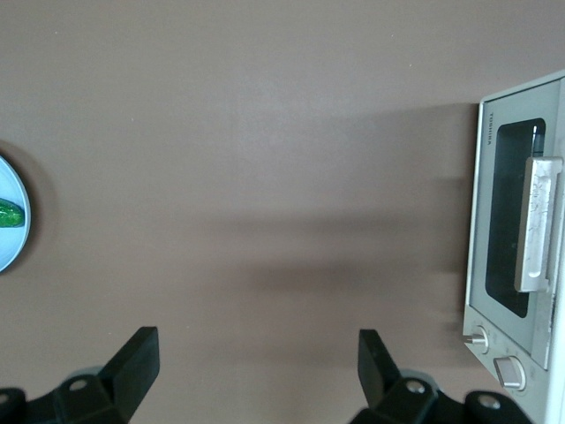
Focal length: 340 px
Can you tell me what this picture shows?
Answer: Two black gripper fingers reach in over a plain greyish-brown surface, with a pale microwave or toaster oven on the right and part of a light blue plate holding something green on the left.
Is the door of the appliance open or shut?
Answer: The door looks shut.
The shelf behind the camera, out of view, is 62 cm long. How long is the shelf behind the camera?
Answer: It is 62 cm long.
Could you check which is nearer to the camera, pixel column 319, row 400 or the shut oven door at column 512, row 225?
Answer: shut oven door at column 512, row 225
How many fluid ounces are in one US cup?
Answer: 8 fluid ounces
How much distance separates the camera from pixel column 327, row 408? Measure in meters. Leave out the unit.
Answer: 0.568
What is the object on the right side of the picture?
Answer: A toy-like microwave or oven
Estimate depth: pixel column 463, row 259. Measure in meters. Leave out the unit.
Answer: 0.525
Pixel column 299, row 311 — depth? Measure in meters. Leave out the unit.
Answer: 0.544
